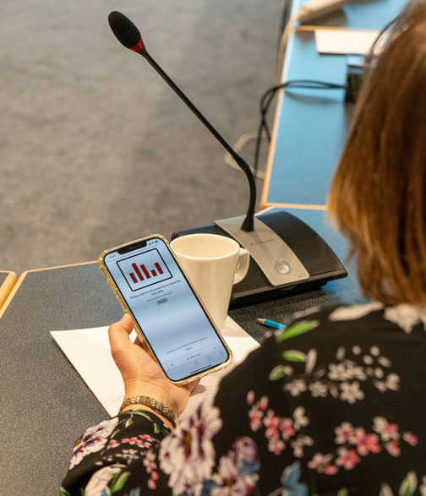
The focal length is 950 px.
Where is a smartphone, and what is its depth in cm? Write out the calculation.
Location: (166, 308)
Endpoints: (123, 246), (208, 373)
Size in pixels = sqrt((208 - 123)^2 + (373 - 246)^2) = 153 px
Real size: about 16.5 cm
Distance = focal length * real size / size in pixels = 950 * 16.5 / 153 = 102.5 cm
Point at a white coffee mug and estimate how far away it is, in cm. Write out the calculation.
Location: (212, 269)
Endpoints: (199, 234), (222, 327)
Size in pixels = sqrt((222 - 199)^2 + (327 - 234)^2) = 96 px
Real size: about 10.9 cm
Distance = focal length * real size / size in pixels = 950 * 10.9 / 96 = 107.9 cm
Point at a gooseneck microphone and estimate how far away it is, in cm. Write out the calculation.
Location: (260, 232)
Endpoints: (113, 12), (303, 288)
Size in pixels = sqrt((303 - 113)^2 + (288 - 12)^2) = 335 px
Real size: about 42.0 cm
Distance = focal length * real size / size in pixels = 950 * 42.0 / 335 = 119.1 cm
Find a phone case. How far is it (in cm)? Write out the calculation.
Location: (135, 324)
Endpoints: (111, 248), (213, 371)
Size in pixels = sqrt((213 - 111)^2 + (371 - 248)^2) = 160 px
Real size: about 17.3 cm
Distance = focal length * real size / size in pixels = 950 * 17.3 / 160 = 102.7 cm
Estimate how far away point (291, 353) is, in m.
0.785
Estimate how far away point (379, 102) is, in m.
0.770
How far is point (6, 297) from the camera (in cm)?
119.8
